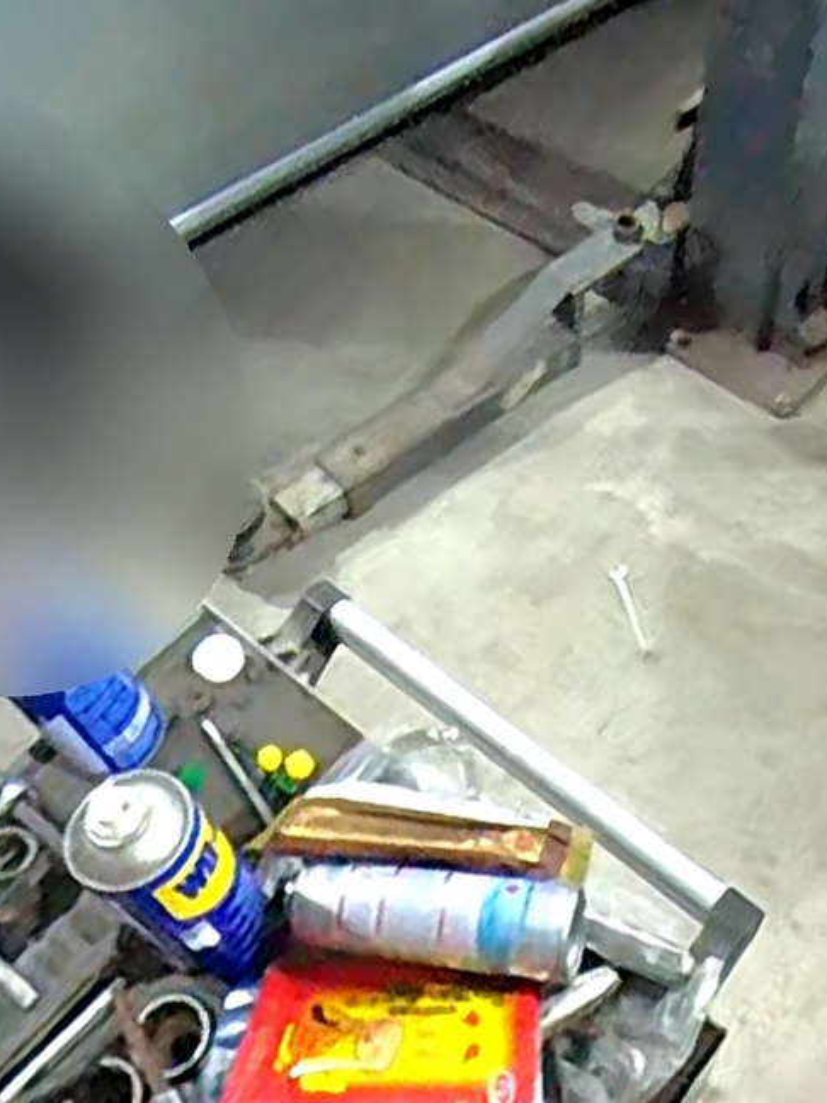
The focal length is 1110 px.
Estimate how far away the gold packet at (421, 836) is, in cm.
65.4
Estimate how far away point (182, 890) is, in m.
0.552
